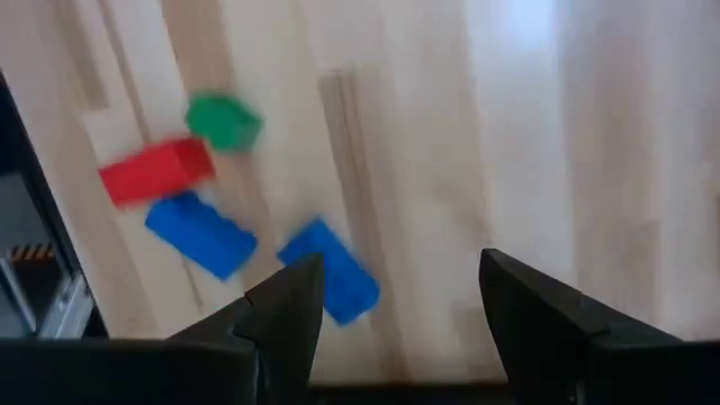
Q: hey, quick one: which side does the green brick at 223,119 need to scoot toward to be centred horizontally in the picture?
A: Right
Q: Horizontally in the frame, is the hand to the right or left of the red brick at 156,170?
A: Right
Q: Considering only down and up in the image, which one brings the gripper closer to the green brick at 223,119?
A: Up
